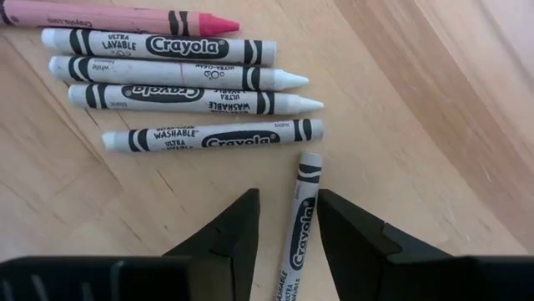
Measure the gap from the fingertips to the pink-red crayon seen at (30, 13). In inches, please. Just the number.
4.5
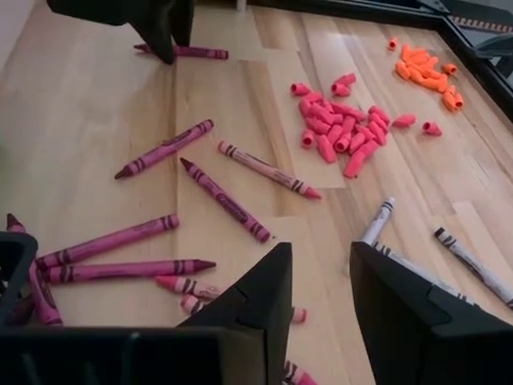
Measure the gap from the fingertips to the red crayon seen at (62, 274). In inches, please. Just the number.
6.4
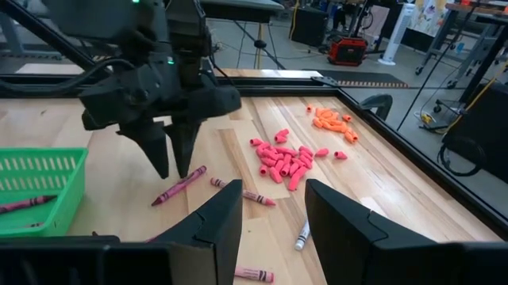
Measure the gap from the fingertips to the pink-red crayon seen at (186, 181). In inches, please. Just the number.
9.9
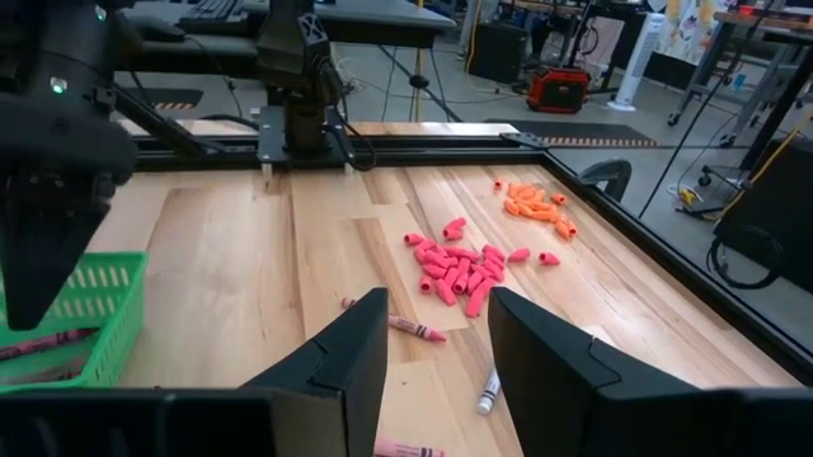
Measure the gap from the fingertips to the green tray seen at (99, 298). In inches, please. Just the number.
11.8
